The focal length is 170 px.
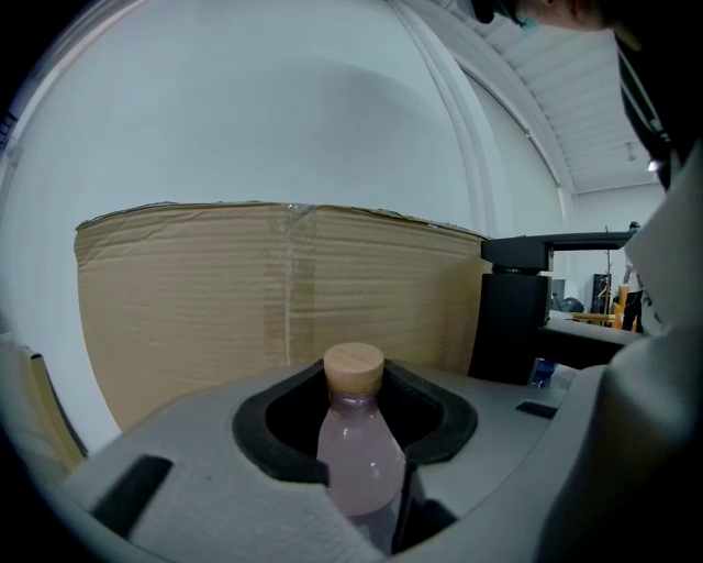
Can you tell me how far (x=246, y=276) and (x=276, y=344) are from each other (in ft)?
0.20

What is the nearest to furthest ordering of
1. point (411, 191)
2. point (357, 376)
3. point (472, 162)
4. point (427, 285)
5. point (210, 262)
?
point (357, 376) → point (210, 262) → point (427, 285) → point (411, 191) → point (472, 162)

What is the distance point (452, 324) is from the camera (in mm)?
172

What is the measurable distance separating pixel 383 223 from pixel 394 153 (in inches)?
4.91

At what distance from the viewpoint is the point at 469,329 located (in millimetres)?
182

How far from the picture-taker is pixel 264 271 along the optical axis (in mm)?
121

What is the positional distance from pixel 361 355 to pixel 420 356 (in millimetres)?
106

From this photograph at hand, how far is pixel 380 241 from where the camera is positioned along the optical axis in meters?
0.15

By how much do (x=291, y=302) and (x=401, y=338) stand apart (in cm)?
10.7

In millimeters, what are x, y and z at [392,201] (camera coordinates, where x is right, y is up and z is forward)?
(48, 93, 184)

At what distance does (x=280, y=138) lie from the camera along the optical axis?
0.14 m

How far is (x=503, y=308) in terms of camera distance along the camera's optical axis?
90 mm

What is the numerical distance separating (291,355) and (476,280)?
8.89 inches

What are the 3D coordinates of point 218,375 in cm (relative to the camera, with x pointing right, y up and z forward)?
(-11.6, -8.3, 10.8)

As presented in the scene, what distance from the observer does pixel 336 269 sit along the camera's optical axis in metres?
0.14

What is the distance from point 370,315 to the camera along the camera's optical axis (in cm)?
14.4

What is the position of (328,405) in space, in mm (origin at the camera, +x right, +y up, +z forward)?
(-15, -80, 90)

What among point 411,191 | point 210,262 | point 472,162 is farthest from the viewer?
point 472,162

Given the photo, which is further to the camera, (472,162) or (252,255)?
(472,162)

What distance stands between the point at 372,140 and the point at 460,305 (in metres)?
0.23

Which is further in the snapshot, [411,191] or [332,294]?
[411,191]

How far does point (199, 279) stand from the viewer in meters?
0.11
